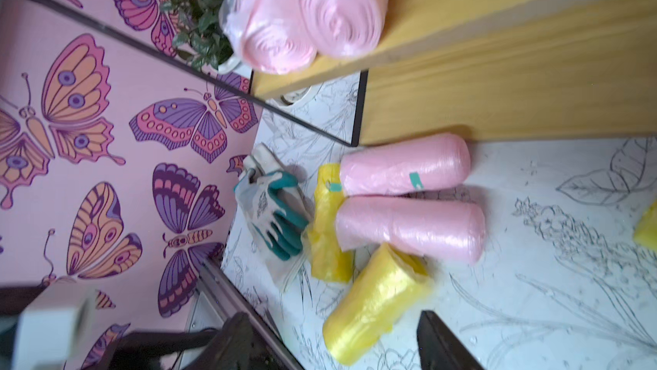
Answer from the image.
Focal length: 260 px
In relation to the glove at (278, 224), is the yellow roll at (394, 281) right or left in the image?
right
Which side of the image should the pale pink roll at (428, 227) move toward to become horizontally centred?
left
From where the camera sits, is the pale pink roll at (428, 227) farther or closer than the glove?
closer
